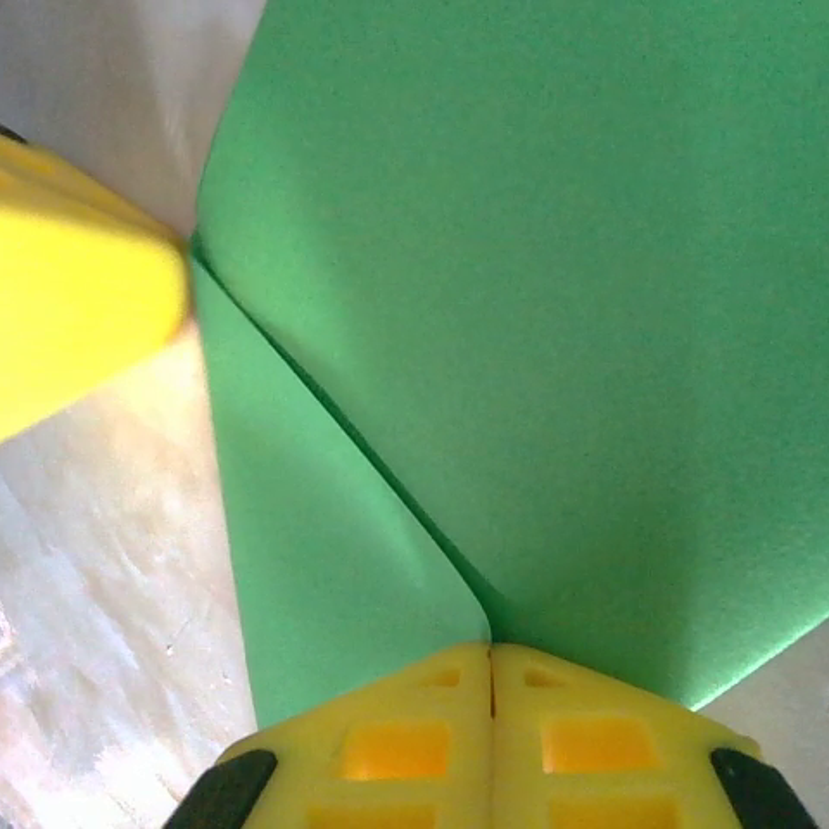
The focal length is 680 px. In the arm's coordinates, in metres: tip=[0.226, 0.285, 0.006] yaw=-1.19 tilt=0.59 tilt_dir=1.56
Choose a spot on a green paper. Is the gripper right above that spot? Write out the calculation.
Green paper: pixel (660, 346)
Where the gripper would land: (494, 676)
Offset right in the picture: about 0.021 m
Offset up in the picture: about 0.048 m
Picture right, in the arm's axes = (cos(yaw), sin(yaw)) = (cos(-1.19), sin(-1.19)) = (0.372, -0.928)
Picture up, in the arm's axes = (-sin(yaw), cos(yaw)) = (0.928, 0.372)
Move = offset right * picture right + offset up * picture up = 0.021 * (0.372, -0.928) + 0.048 * (0.928, 0.372) = (0.052, -0.002) m
New position = tip + move = (0.226, 0.285) + (0.052, -0.002) = (0.278, 0.283) m
Distance to move = sqrt(0.052^2 + (-0.002)^2) = 0.052 m
Lined up (within 0.02 m)? 0.052 >= 0.02, so no
